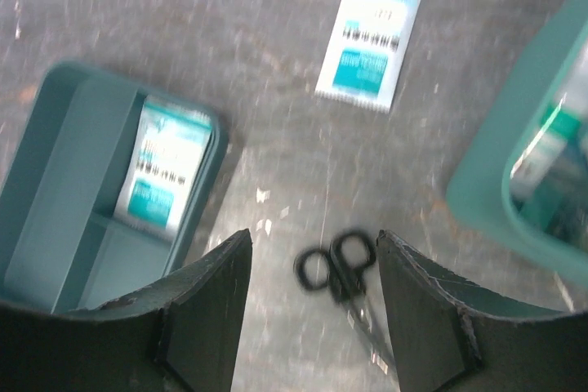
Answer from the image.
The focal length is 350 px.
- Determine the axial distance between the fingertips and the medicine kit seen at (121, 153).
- The medicine kit seen at (121, 153): 12 centimeters.
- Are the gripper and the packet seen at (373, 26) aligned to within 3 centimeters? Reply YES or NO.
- NO
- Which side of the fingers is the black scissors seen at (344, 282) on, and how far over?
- 2 centimeters right or so.
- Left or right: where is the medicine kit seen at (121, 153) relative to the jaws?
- Left!
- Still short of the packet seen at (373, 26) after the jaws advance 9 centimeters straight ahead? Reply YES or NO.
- YES
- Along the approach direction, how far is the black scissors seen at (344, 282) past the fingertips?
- 4 centimeters in the pointing direction.
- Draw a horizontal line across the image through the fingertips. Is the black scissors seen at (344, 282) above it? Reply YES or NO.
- NO.
